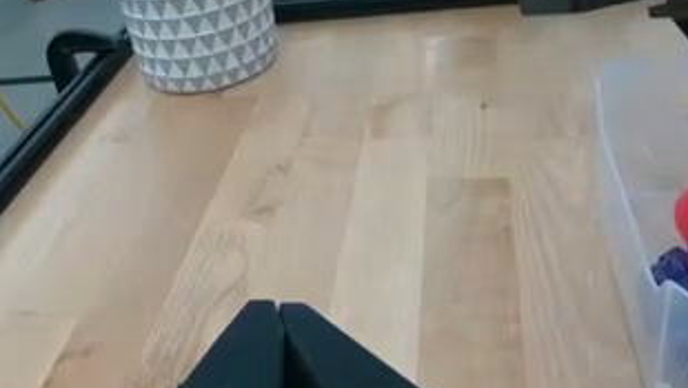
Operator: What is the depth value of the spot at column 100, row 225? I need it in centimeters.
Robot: Approximately 46.6 centimeters.
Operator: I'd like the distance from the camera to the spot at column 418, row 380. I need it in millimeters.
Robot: About 341 millimeters from the camera.
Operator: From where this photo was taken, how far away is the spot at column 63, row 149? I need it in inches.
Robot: 21.9 inches, roughly.
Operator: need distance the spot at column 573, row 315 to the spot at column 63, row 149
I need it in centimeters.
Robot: Approximately 39.8 centimeters.
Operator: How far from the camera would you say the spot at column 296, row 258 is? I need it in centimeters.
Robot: Somewhere near 42.1 centimeters.
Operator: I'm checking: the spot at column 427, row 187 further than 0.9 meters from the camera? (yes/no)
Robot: No.
